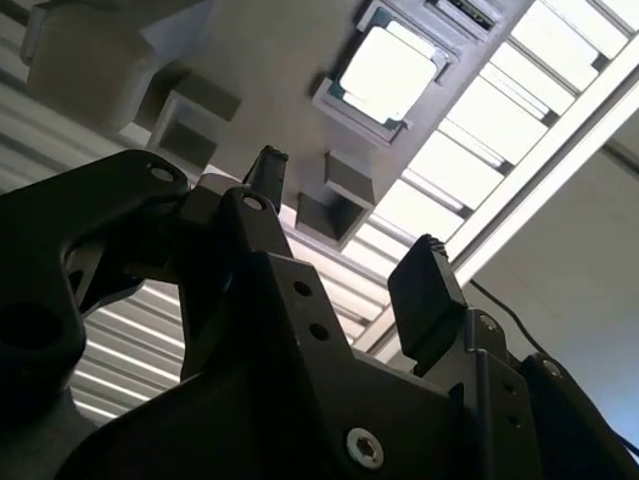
**What's the depth to the point at (600, 395)?**
About 66.5 in

**Tell me how far into the scene the point at (290, 9) sits, measured from the camera.**
About 10.0 in

**What is the depth value of the point at (621, 303)?**
About 57.4 in

**Is it the case that the point at (543, 216) is closer to the camera than the point at (388, 161)? (yes/no)**
No

**Let me know how far beyond the point at (415, 182) the point at (626, 137) sits along the viewing direction.**
About 32.9 in

